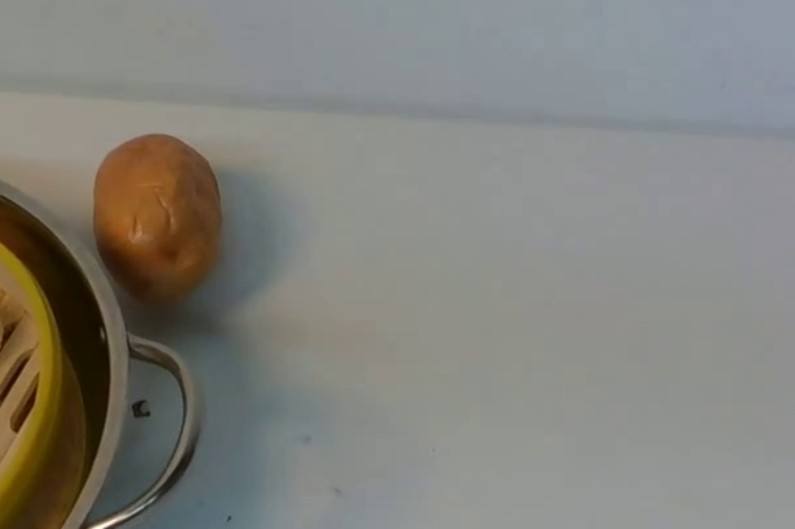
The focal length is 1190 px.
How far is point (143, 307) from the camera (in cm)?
58.7
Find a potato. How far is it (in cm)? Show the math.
Pixel: (153, 185)
Opposite edges: (158, 134), (158, 304)
Span in the image = 304 − 134 = 170 px
True span ≈ 8.2 cm
Distance = focal length × true span / span in the image = 1190 × 8.2 / 170 = 57.4 cm
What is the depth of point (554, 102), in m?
0.630
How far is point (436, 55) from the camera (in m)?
0.614
